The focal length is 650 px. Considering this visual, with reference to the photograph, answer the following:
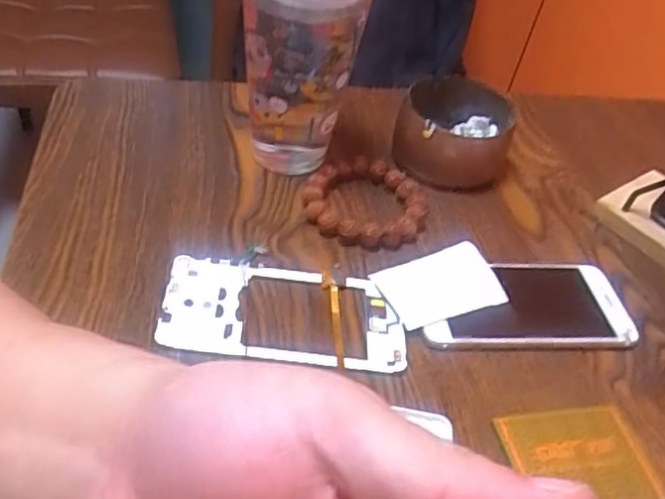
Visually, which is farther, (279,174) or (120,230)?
(279,174)

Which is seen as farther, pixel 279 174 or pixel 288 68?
pixel 279 174

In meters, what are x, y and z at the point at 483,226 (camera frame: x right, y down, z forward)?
(0.109, -0.017, 0.478)

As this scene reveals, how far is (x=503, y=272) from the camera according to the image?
44.0 cm

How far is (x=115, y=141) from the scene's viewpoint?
0.489 metres

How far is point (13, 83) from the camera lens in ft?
3.540

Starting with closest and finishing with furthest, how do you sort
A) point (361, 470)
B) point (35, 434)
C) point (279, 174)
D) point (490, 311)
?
point (361, 470), point (35, 434), point (490, 311), point (279, 174)

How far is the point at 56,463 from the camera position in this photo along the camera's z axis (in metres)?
0.193

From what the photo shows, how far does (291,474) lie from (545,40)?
1334 mm

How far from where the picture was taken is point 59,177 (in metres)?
0.446

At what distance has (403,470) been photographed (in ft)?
0.462

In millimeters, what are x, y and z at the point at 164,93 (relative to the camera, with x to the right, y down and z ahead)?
(-146, -136, 552)

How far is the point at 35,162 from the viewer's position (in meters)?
0.452

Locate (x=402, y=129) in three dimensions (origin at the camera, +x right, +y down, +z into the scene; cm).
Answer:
(5.1, -8.9, 48.5)

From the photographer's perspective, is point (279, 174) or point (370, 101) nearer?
point (279, 174)

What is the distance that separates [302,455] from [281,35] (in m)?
0.348

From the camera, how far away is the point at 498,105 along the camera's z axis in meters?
0.544

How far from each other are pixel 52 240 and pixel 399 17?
2.429ft

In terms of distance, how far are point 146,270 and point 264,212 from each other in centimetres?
9.5

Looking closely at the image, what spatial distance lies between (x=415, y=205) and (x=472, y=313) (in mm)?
98

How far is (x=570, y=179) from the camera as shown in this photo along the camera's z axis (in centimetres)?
53.2

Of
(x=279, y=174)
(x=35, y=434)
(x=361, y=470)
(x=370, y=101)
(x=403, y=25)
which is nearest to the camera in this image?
(x=361, y=470)

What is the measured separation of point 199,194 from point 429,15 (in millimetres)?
678
